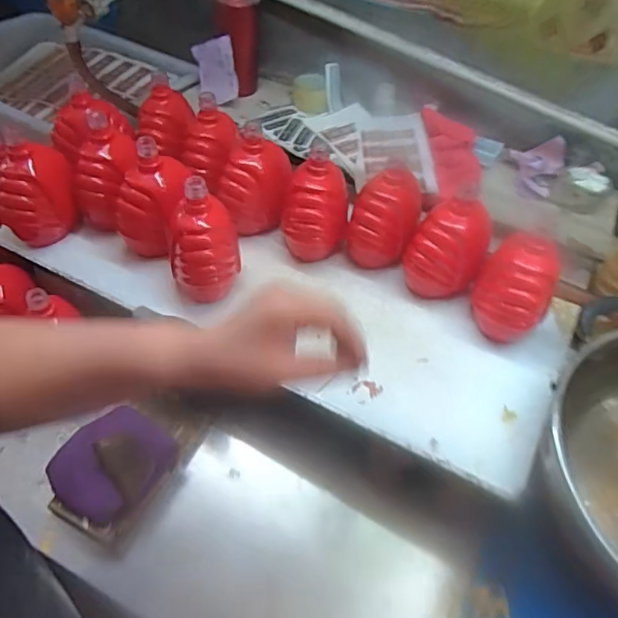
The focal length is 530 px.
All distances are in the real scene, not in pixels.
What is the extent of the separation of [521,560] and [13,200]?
753 millimetres

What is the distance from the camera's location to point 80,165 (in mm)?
695

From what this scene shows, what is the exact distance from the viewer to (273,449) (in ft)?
2.375

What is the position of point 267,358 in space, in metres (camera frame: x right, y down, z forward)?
(-0.029, 0.035, 0.368)

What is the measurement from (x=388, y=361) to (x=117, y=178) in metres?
0.428

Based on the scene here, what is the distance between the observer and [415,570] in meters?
0.626

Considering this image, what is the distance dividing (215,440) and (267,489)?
97mm

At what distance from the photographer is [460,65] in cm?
86.8

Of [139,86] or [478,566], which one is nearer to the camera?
[478,566]

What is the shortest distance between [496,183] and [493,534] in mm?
567

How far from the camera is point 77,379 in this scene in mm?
384

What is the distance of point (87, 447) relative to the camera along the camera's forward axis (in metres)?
0.640

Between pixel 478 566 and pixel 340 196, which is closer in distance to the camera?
pixel 478 566

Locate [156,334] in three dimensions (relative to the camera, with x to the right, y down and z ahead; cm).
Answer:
(-11.3, 1.9, 38.7)

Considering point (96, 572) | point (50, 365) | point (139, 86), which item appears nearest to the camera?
point (50, 365)

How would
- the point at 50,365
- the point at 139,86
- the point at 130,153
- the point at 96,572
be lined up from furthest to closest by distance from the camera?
the point at 139,86 → the point at 130,153 → the point at 96,572 → the point at 50,365

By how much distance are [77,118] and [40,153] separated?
0.089 m

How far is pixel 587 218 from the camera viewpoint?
34.13 inches

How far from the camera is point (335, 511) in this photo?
0.681 m

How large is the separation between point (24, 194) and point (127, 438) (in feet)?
1.103

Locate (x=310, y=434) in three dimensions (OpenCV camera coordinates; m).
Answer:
(0.001, 0.170, 0.715)

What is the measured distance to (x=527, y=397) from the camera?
651mm
